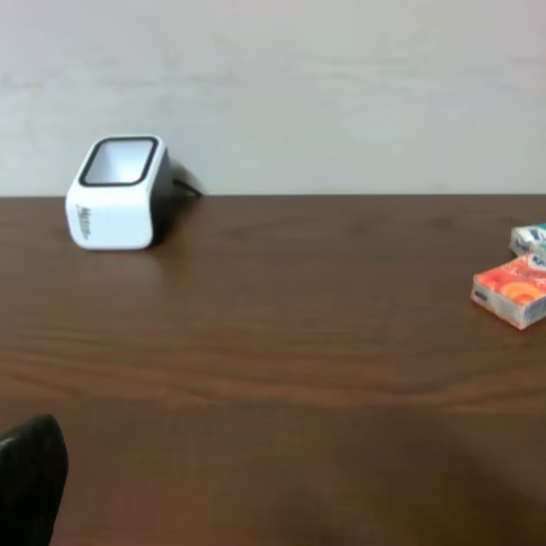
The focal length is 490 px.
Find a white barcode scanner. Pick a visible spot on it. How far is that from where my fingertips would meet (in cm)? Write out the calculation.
Where the fingertips would meet: pixel (300, 451), depth ~ 9.5 cm
White barcode scanner: pixel (119, 194), depth ~ 48.3 cm
Forward = object depth - fingertip depth = 48.3 - 9.5 = 38.8 cm
Right of the fingertips ~ -18.0 cm
Down from the fingertips ~ -11.0 cm
Straight-line distance = sqrt(forward**2 + right**2 + down**2) = sqrt(38.8**2 + (-18.0)**2 + (-11.0)**2) = 44.2 cm
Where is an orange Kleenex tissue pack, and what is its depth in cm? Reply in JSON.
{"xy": [530, 287], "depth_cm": 37.8}
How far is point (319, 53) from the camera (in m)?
0.530
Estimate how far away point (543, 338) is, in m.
0.367
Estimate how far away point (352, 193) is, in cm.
61.3
